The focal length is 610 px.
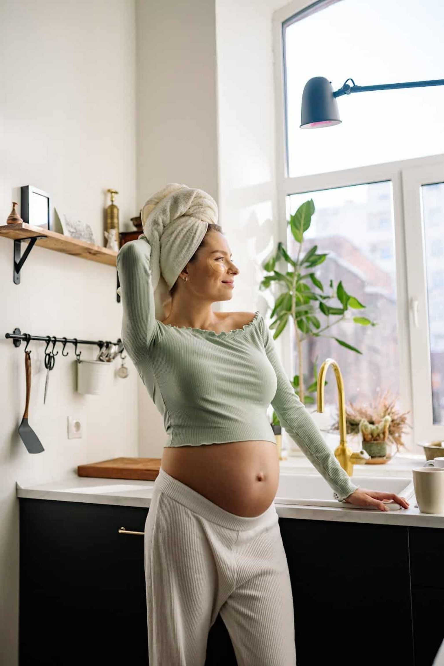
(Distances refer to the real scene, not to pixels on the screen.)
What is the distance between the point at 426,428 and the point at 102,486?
1345 mm

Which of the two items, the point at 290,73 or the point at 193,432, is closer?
the point at 193,432

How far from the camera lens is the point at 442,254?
255 cm

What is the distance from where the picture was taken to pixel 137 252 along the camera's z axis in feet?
4.71

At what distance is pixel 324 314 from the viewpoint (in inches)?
104

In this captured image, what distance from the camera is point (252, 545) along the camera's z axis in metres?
1.42

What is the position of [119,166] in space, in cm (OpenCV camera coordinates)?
(-42, -68, 250)

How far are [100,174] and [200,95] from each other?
52cm

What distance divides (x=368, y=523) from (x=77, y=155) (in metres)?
1.61

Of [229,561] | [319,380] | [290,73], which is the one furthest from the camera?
[290,73]

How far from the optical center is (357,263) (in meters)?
2.75

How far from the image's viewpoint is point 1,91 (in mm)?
1922

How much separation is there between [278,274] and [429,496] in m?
1.39

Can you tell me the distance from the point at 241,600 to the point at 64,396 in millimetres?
1016

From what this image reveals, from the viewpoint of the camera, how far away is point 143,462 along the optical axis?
218 centimetres

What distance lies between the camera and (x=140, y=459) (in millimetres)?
2250

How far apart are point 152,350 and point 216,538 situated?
0.46 metres

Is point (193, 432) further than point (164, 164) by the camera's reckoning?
No

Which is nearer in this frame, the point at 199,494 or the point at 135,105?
the point at 199,494

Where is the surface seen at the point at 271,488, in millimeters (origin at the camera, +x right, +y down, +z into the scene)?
(120, 374, 1479)

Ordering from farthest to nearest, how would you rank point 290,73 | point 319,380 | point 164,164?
point 290,73, point 164,164, point 319,380

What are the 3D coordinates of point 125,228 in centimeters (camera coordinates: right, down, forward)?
(-39, -42, 250)

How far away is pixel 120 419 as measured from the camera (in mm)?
2410
